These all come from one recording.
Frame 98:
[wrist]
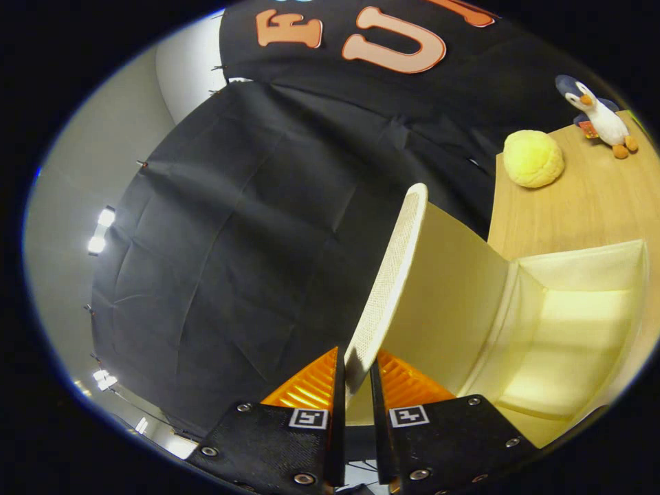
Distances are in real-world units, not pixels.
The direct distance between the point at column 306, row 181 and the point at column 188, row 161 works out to 49 centimetres.
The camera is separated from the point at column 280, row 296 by 68 centimetres.
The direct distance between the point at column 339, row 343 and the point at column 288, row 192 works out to 61 centimetres.
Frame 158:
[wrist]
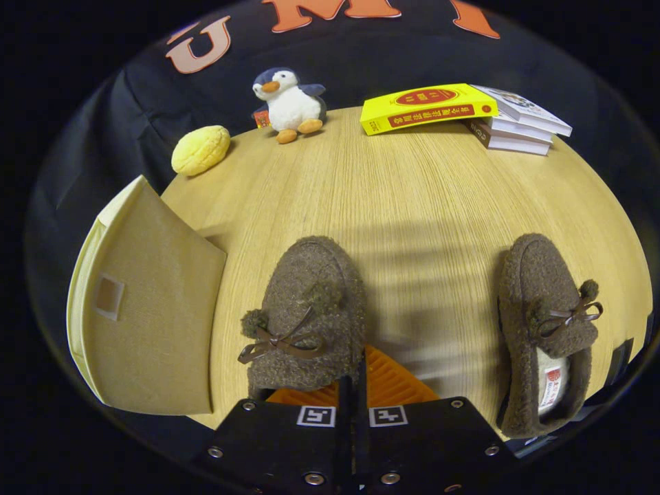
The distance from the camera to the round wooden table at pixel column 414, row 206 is 27 centimetres.
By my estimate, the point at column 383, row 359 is 11 centimetres from the camera.
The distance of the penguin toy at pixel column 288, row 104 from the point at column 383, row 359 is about 53 centimetres.
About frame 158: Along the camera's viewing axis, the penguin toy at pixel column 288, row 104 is 39 centimetres out.
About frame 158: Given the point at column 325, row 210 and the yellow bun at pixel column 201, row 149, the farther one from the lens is the yellow bun at pixel column 201, row 149.
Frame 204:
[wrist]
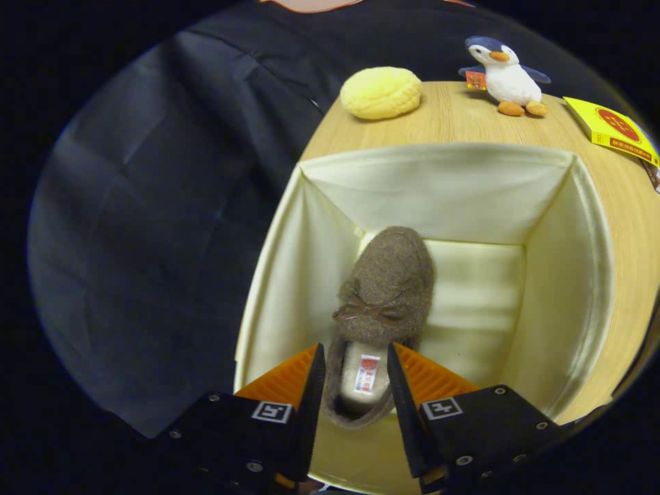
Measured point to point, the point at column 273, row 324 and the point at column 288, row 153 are 87 centimetres apart.
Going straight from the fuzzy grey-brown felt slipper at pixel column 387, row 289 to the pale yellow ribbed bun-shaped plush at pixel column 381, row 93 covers 38 centimetres.
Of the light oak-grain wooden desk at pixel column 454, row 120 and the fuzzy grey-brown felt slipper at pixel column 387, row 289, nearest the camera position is the fuzzy grey-brown felt slipper.
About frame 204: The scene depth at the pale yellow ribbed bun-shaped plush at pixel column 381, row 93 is 30 centimetres.
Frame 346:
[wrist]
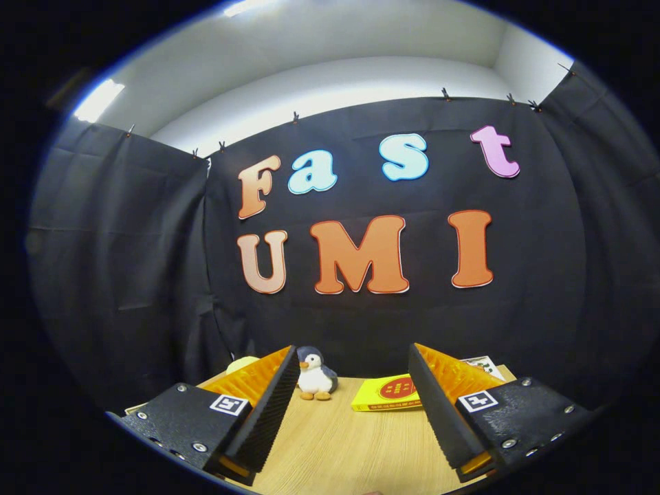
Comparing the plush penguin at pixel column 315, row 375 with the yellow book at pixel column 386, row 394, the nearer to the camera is the yellow book.
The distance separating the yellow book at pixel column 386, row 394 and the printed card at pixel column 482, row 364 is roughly 32 centimetres.
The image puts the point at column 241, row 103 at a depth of 130 centimetres.
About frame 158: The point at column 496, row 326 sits 16 centimetres from the camera.
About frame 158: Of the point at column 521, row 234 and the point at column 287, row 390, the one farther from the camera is the point at column 521, row 234.
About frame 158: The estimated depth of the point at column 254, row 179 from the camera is 41 centimetres.
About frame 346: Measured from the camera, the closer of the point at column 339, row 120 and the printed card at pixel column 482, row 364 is the printed card at pixel column 482, row 364.
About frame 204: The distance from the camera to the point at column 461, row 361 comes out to 19 centimetres.
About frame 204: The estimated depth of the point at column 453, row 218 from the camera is 20 centimetres.
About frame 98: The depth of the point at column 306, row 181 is 76 centimetres.
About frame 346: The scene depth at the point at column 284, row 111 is 114 centimetres.
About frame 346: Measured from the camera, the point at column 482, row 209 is 64 centimetres away.
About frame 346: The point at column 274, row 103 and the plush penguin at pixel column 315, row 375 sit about 170 centimetres from each other.
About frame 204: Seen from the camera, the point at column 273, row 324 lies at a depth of 17 centimetres.
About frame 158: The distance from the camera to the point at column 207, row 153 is 46 centimetres.
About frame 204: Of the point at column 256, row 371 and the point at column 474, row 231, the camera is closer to the point at column 256, row 371.
